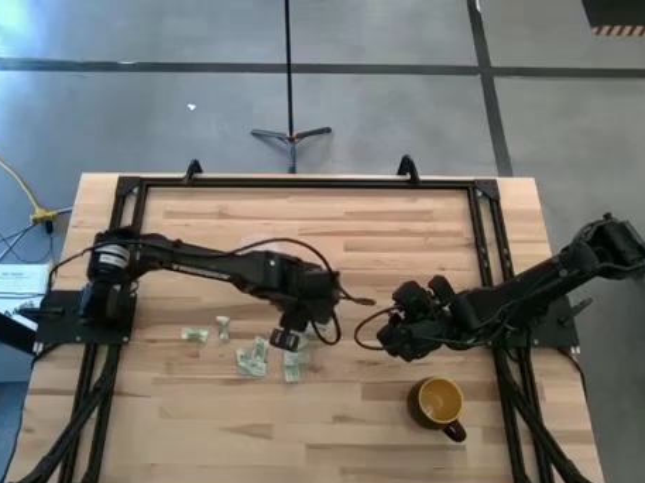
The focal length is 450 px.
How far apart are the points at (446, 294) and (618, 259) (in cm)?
30.4
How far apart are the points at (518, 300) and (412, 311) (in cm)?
19.9
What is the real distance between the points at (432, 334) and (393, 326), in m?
0.124
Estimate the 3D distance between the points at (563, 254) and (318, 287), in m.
0.384
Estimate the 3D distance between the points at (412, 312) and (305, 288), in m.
0.225
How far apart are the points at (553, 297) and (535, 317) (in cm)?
7.3
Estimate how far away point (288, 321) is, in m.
0.888
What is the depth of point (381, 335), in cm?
87.4
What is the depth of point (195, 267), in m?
0.694
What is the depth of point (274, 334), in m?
0.880
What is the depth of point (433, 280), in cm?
91.8
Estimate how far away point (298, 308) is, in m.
0.840
